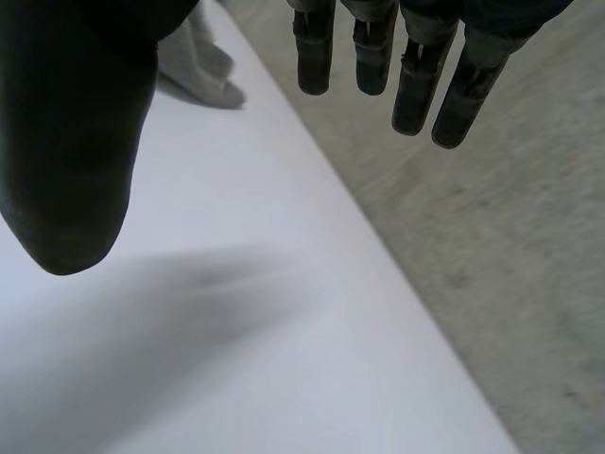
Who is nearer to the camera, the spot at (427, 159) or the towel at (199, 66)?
towel at (199, 66)

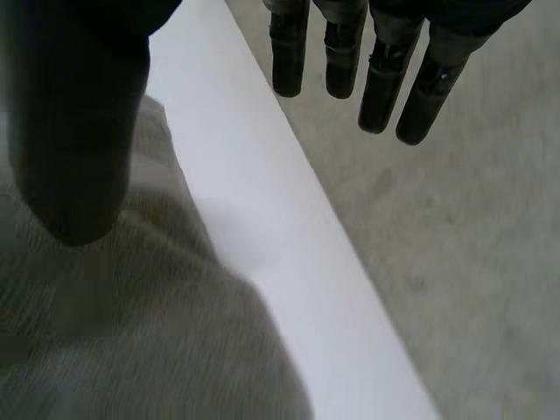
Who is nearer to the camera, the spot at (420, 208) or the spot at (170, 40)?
spot at (170, 40)

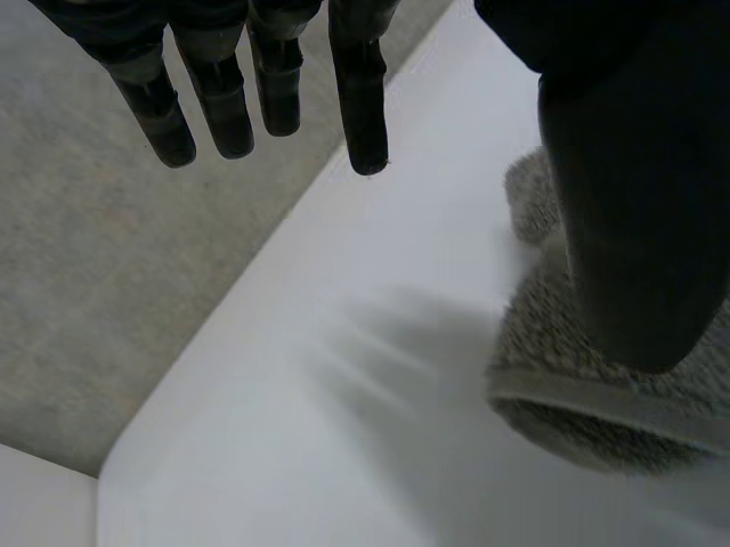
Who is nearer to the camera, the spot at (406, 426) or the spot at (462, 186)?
spot at (406, 426)

